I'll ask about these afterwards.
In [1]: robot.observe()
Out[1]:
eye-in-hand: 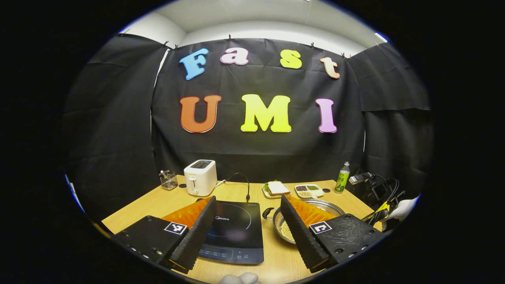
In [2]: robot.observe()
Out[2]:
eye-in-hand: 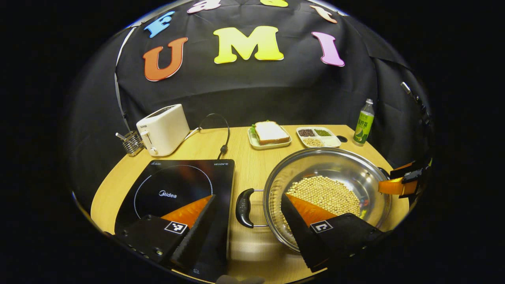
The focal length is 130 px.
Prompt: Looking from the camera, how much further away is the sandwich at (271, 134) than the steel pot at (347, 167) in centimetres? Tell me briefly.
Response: Close to 18.7 centimetres.

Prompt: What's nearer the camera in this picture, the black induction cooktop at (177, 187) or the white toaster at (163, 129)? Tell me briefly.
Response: Should be the black induction cooktop.

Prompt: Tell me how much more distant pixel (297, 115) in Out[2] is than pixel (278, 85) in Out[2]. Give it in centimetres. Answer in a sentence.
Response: I'd say 8.4 centimetres.

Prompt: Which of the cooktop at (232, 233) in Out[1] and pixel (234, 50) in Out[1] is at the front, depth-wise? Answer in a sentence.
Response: The cooktop at (232, 233) in Out[1] is closer to the camera.

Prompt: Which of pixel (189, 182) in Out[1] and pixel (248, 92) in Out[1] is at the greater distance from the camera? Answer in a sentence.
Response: That would be pixel (248, 92) in Out[1].

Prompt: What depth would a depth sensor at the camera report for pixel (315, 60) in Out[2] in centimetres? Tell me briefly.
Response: 44.9 centimetres.

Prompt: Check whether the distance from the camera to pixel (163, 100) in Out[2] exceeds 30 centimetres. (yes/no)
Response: Yes.

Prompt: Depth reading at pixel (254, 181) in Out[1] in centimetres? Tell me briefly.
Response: Estimated at 85.3 centimetres.

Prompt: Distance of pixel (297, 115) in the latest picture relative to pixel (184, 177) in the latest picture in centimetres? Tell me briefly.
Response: About 60.9 centimetres.

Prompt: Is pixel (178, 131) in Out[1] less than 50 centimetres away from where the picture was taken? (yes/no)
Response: No.

